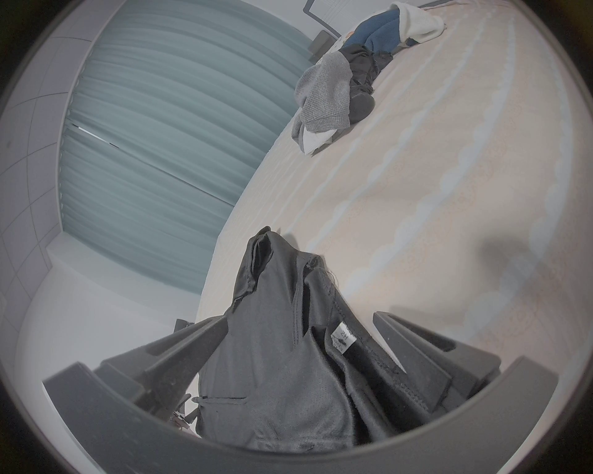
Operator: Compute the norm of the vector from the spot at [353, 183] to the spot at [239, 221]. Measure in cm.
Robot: ~68 centimetres.
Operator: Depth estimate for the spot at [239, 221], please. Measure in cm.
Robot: ~76 centimetres.
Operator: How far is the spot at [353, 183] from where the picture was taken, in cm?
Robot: ~18 centimetres.
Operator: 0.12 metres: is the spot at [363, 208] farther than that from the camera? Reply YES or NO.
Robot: YES.
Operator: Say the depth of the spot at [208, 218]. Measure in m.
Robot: ~1.56 metres.
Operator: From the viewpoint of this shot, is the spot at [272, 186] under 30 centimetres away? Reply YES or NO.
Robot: NO.
